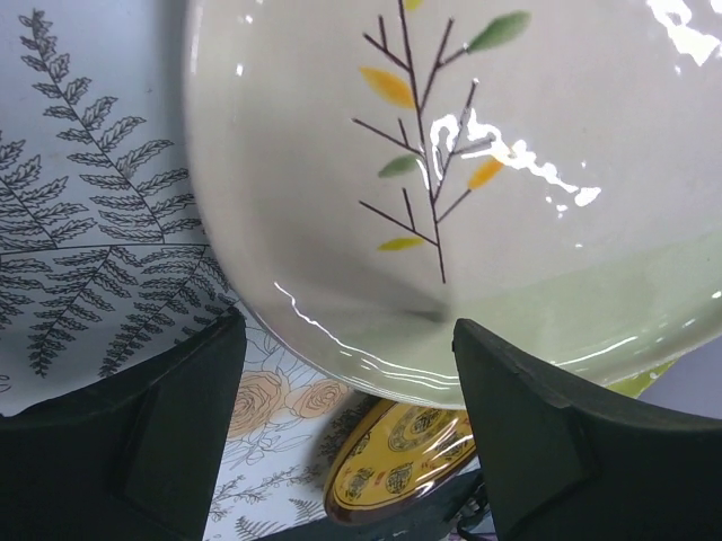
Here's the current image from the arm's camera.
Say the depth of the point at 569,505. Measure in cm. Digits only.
7.2
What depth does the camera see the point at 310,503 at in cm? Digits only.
26.3
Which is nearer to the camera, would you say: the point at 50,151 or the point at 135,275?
point at 50,151
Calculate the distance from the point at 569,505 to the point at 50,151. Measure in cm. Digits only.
12.2
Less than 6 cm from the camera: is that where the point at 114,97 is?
no
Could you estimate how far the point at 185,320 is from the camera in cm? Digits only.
13.9
